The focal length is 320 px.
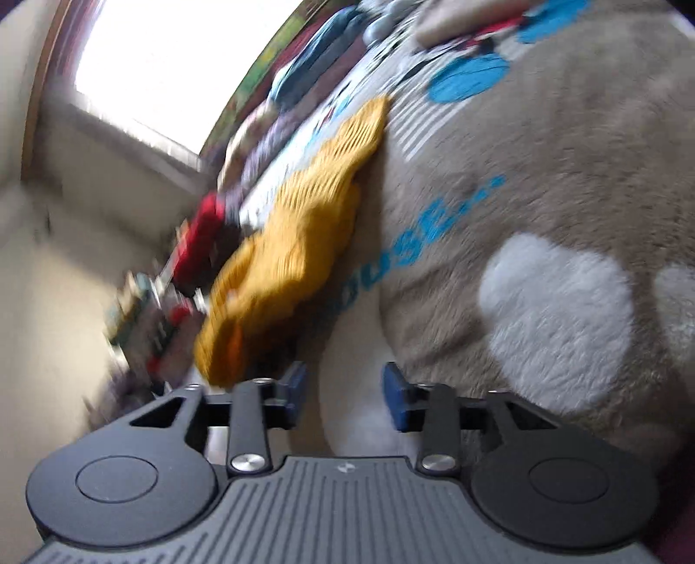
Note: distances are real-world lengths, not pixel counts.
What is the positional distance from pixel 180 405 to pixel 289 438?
0.15m

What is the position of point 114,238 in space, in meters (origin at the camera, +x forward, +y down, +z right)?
(2.058, -0.425, -1.801)

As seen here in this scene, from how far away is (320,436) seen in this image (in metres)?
0.18

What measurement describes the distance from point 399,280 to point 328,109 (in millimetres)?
837

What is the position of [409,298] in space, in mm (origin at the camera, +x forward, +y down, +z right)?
(179, 3, 37)

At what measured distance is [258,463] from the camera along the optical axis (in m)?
0.06

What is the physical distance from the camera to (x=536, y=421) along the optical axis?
0.221 ft

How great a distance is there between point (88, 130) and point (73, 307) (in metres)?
1.18

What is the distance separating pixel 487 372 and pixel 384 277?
10.5 cm

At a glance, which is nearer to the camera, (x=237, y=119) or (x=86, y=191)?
(x=237, y=119)

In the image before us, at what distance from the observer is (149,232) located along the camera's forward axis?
2155mm

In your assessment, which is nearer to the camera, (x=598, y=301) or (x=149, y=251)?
(x=598, y=301)

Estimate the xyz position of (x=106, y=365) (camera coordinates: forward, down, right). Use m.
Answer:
(1.547, 0.449, -1.450)

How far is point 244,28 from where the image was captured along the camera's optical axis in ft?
4.34

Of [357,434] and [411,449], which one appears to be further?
[357,434]

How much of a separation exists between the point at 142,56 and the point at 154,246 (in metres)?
1.48

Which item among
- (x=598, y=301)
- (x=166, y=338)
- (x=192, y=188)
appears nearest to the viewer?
(x=598, y=301)

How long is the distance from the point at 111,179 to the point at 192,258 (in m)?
1.90

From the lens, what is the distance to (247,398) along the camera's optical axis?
84 millimetres

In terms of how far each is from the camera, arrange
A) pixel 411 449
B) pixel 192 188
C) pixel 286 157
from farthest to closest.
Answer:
pixel 192 188 → pixel 286 157 → pixel 411 449

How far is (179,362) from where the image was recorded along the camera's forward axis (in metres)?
0.68

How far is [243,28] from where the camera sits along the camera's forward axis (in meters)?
1.32

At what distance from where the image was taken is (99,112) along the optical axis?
4.455ft
